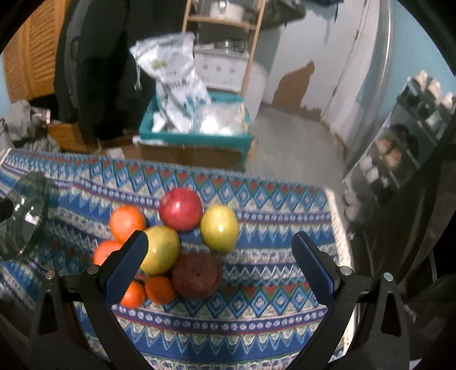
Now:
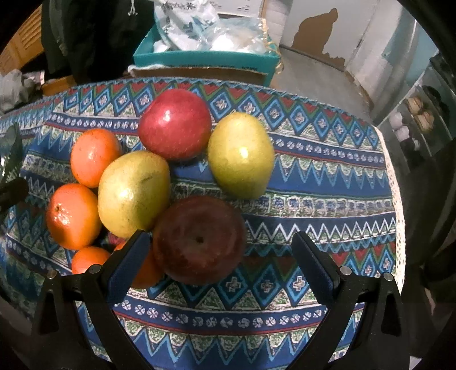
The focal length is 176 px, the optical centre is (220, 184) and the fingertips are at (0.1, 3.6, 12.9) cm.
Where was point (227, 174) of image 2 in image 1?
[211, 239]
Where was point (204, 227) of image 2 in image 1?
[200, 268]
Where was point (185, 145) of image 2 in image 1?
[188, 224]
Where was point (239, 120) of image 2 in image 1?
[218, 210]
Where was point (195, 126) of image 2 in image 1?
[193, 213]
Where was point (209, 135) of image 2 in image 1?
[201, 217]
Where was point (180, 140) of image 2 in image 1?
[185, 221]
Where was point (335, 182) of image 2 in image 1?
[286, 238]
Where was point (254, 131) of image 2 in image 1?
[226, 216]
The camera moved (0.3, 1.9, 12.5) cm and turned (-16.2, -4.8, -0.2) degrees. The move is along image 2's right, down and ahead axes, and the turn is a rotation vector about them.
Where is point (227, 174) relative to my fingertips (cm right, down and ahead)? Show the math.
In image 1: (211, 239)
Lens distortion: too large to triangulate
Estimated depth ≈ 14.6 cm
Right of the camera = (x - centre x) · depth / focal length = (227 - 220) · 14.6 / 176 = 0.6 cm
Down from the camera = (y - centre y) · depth / focal length = (174 - 184) · 14.6 / 176 = -0.8 cm
From the fingertips = (right, down, depth) - fingertips = (0.6, -0.8, 14.6) - (0.1, 3.6, 12.9) = (0.5, -4.4, 1.7) cm
Between the fingers? no
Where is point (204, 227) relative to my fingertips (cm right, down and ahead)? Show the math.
In image 1: (200, 268)
Lens distortion: too large to triangulate
Estimated depth ≈ 11.6 cm
Right of the camera = (x - centre x) · depth / focal length = (204 - 220) · 11.6 / 176 = -1.1 cm
Down from the camera = (y - centre y) · depth / focal length = (227 - 184) · 11.6 / 176 = 2.8 cm
From the fingertips = (right, down, depth) - fingertips = (-1.1, 2.8, 11.6) - (0.1, 3.6, 12.9) = (-1.2, -0.8, -1.3) cm
Between the fingers? maybe
